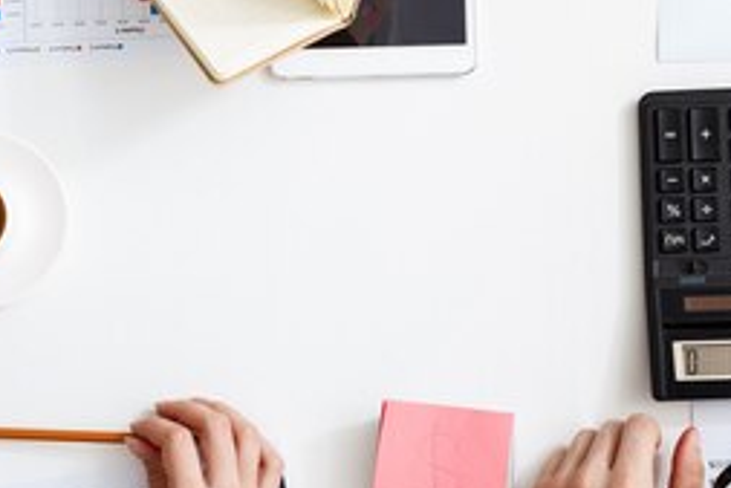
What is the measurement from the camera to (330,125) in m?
0.94

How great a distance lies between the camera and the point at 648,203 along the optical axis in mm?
913

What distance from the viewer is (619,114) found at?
93 centimetres

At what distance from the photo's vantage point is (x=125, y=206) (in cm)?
95

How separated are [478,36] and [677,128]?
0.17 metres

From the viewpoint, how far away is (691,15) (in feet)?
3.05

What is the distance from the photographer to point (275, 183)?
0.94 m

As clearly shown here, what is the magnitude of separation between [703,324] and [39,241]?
1.67ft

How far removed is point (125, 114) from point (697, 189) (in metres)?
0.44

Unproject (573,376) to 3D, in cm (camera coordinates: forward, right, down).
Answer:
(92, 16, 10)

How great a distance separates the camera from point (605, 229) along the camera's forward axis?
0.92m

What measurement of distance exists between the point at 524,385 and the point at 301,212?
22cm

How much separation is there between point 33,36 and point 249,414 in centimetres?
34

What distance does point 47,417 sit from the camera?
3.07 feet

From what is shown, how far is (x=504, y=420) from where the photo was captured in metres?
0.91

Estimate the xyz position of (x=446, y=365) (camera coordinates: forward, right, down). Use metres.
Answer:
(0.92, 0.06, 0.09)

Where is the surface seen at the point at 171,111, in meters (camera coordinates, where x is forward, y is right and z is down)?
(0.95, -0.15, -0.10)

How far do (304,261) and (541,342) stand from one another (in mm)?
193
